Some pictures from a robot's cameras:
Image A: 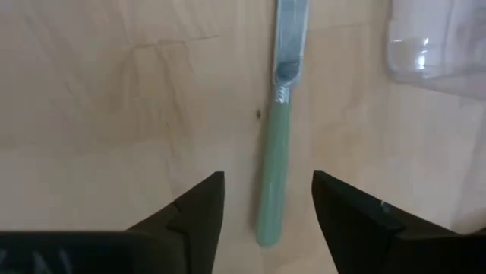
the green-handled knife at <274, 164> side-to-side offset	right by 0.8 cm
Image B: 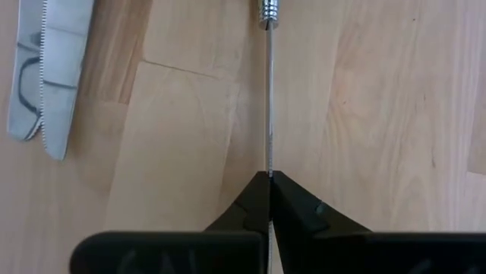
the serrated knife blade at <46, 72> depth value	10.0 cm
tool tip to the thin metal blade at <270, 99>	3.8 cm
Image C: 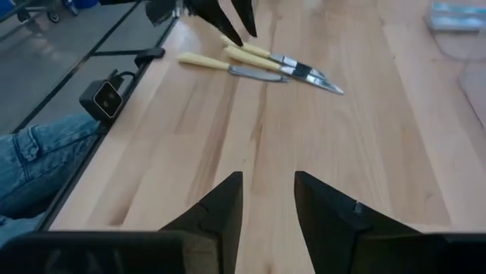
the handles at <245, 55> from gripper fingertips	34.2 cm
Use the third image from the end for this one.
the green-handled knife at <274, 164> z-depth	15.9 cm
